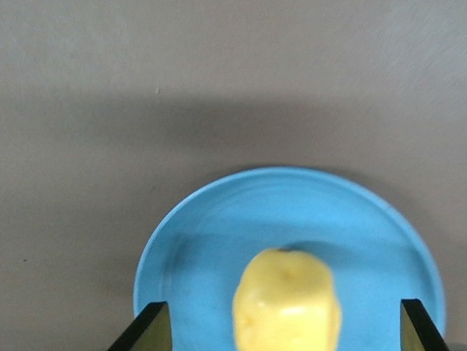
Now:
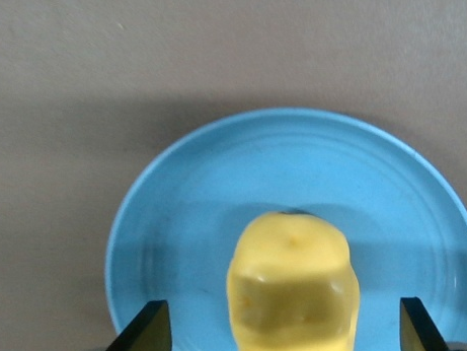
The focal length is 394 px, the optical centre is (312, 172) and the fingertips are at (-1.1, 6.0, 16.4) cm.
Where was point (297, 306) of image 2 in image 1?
[288, 326]
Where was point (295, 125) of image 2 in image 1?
[294, 180]
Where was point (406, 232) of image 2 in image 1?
[384, 256]
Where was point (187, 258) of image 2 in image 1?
[201, 278]
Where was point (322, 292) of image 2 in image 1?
[309, 316]
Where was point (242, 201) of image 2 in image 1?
[249, 235]
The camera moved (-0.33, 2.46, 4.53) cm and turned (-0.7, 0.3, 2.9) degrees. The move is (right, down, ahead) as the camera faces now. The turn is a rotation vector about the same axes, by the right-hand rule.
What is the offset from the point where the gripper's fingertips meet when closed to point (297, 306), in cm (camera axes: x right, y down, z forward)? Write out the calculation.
Match in image 1: (288, 326)
Lens distortion: small
Corrected for the turn = (288, 326) rotated by (0.7, -0.3, -2.9) degrees = (294, 322)
Shift in y = 322 − 306 = 16 px
Pixels from centre = 322 − 172 = 150 px
Depth = (focal length × move down − pixels from centre × move ahead) ÷ shift = (394 × 2.46 − 150 × 4.53) ÷ 16 = (969.24 − 679.5) ÷ 16 = 289.74 ÷ 16 = 18.1 cm
Right of the camera = (x − centre x) × depth ÷ focal length = (297 − 312) × 18.1 ÷ 394 = -0.7 cm
Down from the camera = (y − centre y) × depth ÷ focal length = (306 − 172) × 18.1 ÷ 394 = 6.2 cm
From the fingertips = (right, down, depth) − fingertips = (-0.7, 6.2, 18.1) − (-1.1, 6.0, 16.4) = (0.4, 0.2, 1.7) cm
Between the fingers? no
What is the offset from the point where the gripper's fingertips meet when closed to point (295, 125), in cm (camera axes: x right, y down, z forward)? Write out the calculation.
Match in image 1: (294, 180)
Lens distortion: small
Corrected for the turn = (294, 180) rotated by (0.7, -0.3, -2.9) degrees = (292, 176)
Shift in y = 176 − 125 = 51 px
Pixels from centre = 176 − 172 = 4 px
Depth = (focal length × move down − pixels from centre × move ahead) ÷ shift = (394 × 2.46 − 4 × 4.53) ÷ 51 = (969.24 − 18.12) ÷ 51 = 951.12 ÷ 51 = 18.6 cm
Right of the camera = (x − centre x) × depth ÷ focal length = (295 − 312) × 18.6 ÷ 394 = -0.8 cm
Down from the camera = (y − centre y) × depth ÷ focal length = (125 − 172) × 18.6 ÷ 394 = -2.2 cm
From the fingertips = (right, down, depth) − fingertips = (-0.8, -2.2, 18.6) − (-1.1, 6.0, 16.4) = (0.3, -8.2, 2.2) cm
Between the fingers? no
